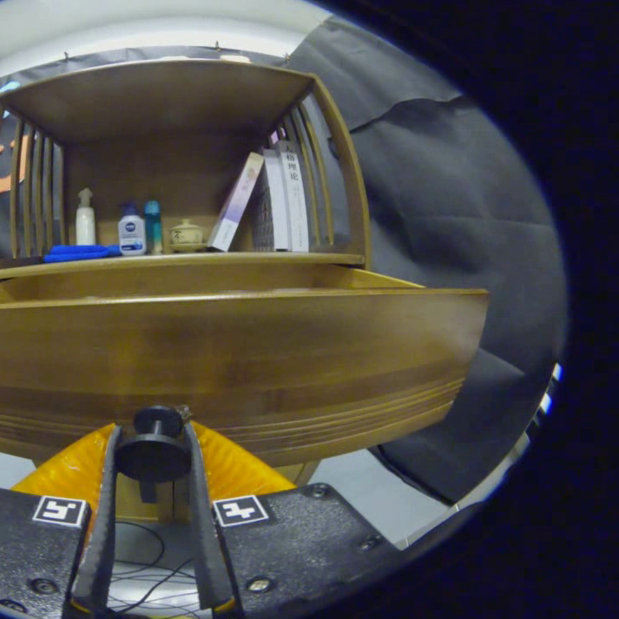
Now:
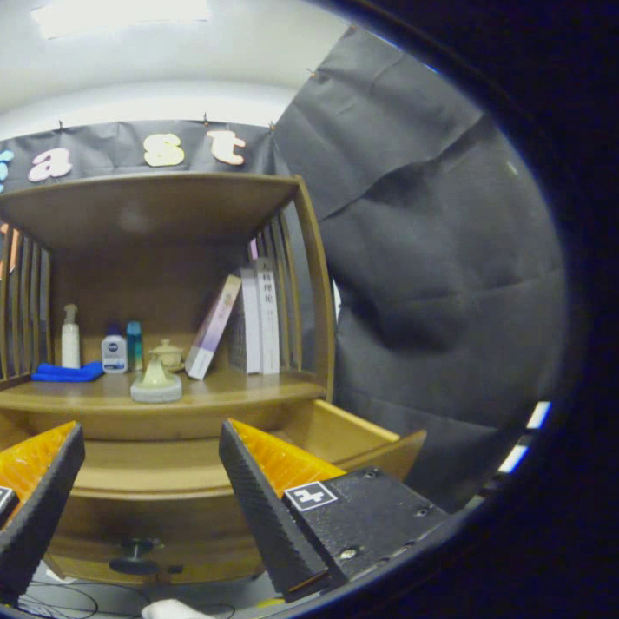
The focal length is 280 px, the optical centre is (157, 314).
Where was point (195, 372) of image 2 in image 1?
[219, 243]
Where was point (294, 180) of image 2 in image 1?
[310, 75]
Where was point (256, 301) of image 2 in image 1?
[281, 178]
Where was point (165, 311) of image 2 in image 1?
[184, 196]
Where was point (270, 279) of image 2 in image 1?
[294, 160]
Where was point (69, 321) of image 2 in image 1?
[84, 206]
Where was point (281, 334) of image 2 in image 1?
[308, 213]
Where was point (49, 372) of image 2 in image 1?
[62, 251]
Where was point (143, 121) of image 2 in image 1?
[152, 46]
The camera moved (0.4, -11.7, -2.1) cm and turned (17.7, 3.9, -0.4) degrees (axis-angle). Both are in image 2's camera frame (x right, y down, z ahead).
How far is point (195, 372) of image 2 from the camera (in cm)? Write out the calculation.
In image 1: (219, 243)
Lens distortion: too large to triangulate
Depth ≈ 53.6 cm
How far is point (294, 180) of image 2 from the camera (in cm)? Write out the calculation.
In image 1: (310, 75)
Lens distortion: too large to triangulate
Depth ≈ 37.5 cm
